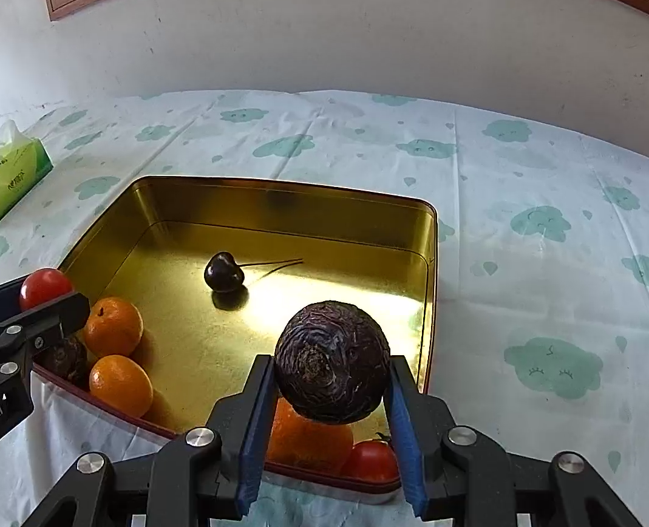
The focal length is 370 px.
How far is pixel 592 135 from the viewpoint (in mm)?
497

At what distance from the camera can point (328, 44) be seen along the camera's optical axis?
0.556m

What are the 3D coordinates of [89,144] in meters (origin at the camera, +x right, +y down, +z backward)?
(-0.355, -0.182, -0.464)

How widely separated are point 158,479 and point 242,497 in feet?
0.058

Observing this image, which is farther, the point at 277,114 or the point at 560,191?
the point at 277,114

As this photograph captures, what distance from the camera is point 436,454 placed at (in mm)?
70

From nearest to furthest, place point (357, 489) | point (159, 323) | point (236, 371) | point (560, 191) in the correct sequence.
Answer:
1. point (357, 489)
2. point (236, 371)
3. point (159, 323)
4. point (560, 191)

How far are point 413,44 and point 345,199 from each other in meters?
0.426

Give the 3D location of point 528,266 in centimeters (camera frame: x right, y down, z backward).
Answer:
(15.7, 0.2, -25.8)

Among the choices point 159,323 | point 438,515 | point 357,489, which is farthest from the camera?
point 159,323

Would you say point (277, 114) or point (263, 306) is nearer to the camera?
point (263, 306)

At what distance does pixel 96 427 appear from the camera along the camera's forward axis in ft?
0.597

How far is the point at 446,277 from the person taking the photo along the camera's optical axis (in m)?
0.254

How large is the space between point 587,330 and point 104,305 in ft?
1.068

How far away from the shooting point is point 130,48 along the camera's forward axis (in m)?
0.650

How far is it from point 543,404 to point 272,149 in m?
0.347

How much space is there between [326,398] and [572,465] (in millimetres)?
70

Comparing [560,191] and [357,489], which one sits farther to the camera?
[560,191]

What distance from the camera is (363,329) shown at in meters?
0.108

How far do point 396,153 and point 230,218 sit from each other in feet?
0.626

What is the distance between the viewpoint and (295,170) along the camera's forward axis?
358 mm

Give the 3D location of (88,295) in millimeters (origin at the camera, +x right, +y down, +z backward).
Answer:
(-178, 24, -240)

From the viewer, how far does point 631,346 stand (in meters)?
0.198
